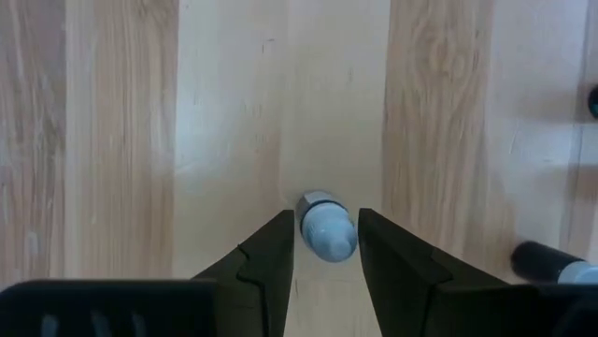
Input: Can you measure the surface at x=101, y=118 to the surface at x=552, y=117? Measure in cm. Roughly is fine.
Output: Roughly 20 cm
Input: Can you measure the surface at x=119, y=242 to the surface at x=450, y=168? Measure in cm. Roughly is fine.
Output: Roughly 15 cm
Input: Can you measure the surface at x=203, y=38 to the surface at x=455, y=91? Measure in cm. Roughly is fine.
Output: Roughly 11 cm
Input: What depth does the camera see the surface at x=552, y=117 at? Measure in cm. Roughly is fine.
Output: Roughly 14 cm
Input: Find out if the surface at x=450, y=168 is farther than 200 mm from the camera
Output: No
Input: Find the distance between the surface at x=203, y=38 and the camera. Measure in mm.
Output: Roughly 122 mm
